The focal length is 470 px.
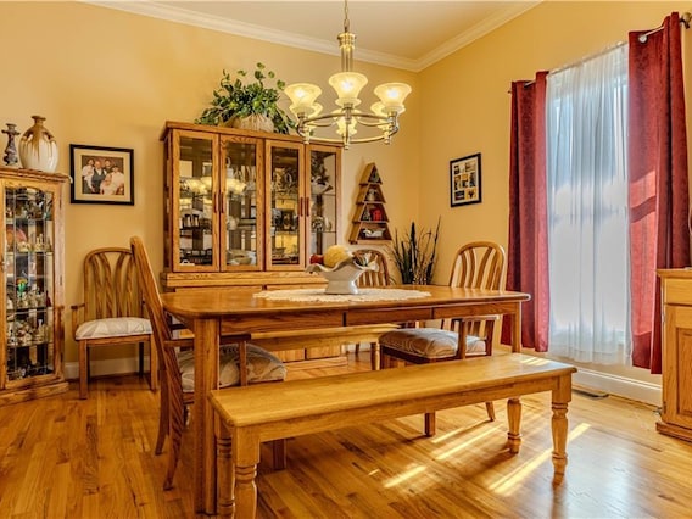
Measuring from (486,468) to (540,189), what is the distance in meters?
2.18

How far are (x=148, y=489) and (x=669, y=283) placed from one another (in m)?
2.61

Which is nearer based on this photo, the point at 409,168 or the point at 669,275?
the point at 669,275

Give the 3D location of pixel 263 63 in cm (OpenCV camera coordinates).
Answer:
(-74, -175, 414)

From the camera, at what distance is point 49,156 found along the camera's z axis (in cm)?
304

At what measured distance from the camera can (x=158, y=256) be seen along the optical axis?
370cm

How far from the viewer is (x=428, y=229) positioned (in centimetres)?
478

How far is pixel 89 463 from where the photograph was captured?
2.00m

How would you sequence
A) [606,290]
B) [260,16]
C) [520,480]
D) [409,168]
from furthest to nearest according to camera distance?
1. [409,168]
2. [260,16]
3. [606,290]
4. [520,480]

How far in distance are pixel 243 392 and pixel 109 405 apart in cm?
170

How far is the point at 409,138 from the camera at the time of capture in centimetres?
488

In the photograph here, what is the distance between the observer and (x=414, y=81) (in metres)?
4.89

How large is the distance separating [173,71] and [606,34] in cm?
318

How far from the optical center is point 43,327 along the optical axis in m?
3.06

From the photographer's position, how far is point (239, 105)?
12.2ft

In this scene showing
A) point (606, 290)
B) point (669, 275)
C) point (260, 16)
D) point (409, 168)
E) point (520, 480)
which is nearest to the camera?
point (520, 480)

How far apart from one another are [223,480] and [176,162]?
8.29ft

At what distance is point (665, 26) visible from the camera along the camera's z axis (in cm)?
270

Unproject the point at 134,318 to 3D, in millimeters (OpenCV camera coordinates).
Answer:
(-1514, 423, 3278)

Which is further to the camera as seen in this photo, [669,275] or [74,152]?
[74,152]

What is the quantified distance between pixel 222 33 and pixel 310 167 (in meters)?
1.38

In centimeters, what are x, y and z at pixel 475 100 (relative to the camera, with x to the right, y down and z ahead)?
(115, -142, 420)
